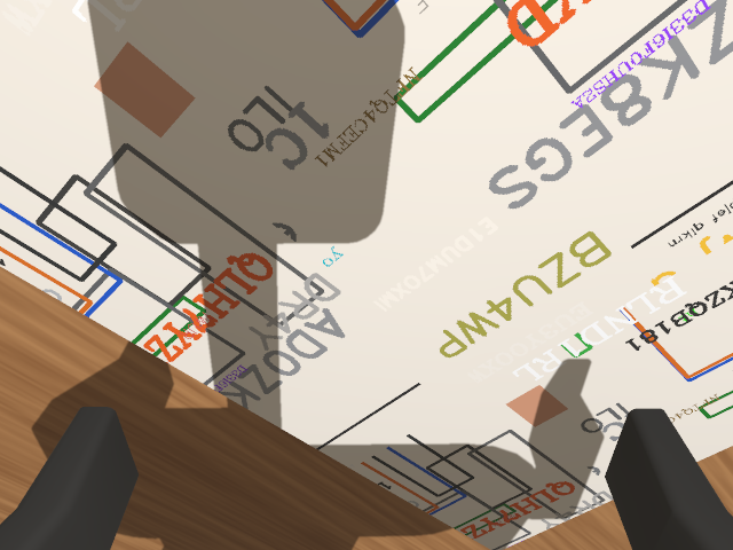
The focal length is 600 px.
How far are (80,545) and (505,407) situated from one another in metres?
0.100

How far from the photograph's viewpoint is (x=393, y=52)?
9.8cm

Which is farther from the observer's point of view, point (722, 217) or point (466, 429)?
point (466, 429)

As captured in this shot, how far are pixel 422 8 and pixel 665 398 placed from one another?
0.116 m

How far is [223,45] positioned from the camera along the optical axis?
9.7cm

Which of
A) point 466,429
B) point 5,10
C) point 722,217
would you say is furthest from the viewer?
point 466,429

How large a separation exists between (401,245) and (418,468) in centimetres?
7.7

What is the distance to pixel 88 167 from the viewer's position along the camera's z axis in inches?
4.34

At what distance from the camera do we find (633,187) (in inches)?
4.48

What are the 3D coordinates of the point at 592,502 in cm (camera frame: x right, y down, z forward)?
(6.9, 6.9, 18.1)

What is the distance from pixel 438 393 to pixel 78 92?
10.2cm

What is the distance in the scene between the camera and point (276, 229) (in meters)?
0.119

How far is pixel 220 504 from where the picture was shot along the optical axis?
222 millimetres

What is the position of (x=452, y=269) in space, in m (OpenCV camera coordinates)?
(0.018, -0.001, 0.126)

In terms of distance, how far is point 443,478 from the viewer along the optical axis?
17.2 centimetres

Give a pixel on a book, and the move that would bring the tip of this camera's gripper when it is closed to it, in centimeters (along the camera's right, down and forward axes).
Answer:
[417, 214], offset (0.9, -4.6, -0.3)

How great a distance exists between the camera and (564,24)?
95 mm

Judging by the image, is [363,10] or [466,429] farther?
[466,429]
